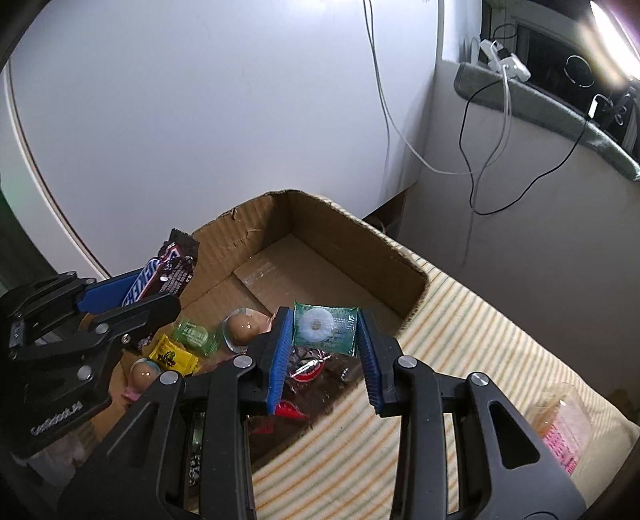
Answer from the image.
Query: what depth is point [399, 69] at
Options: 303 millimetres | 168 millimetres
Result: 303 millimetres
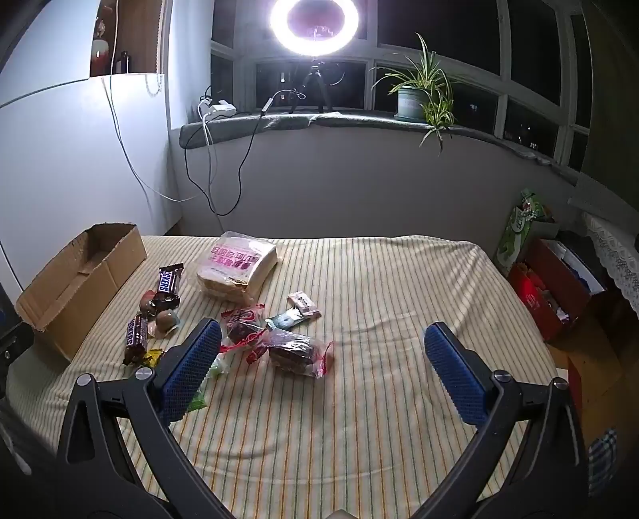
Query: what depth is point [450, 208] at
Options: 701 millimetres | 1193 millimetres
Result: 701 millimetres
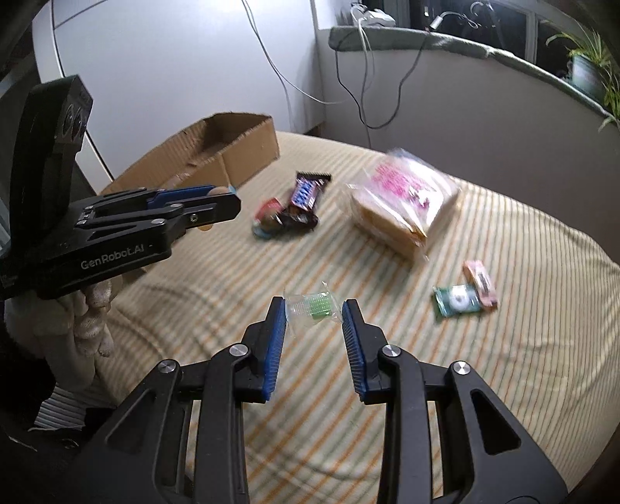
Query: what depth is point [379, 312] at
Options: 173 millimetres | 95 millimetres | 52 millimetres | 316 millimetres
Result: 173 millimetres
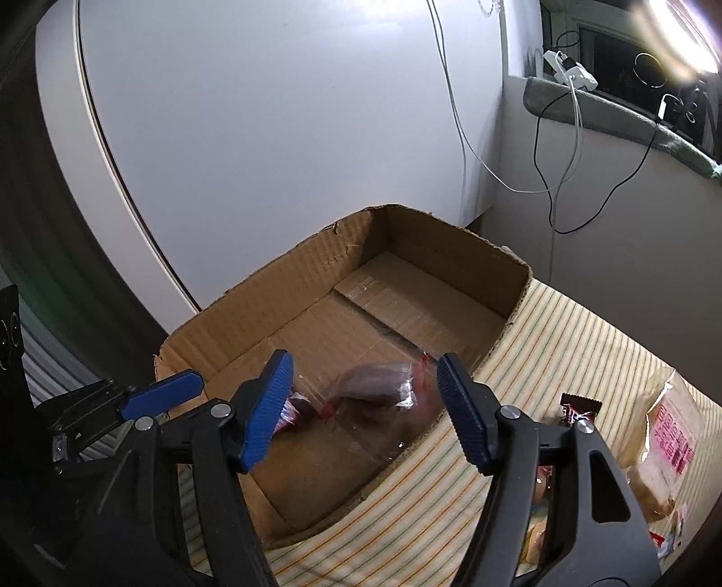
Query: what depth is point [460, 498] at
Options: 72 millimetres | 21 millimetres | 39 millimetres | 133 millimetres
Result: 133 millimetres
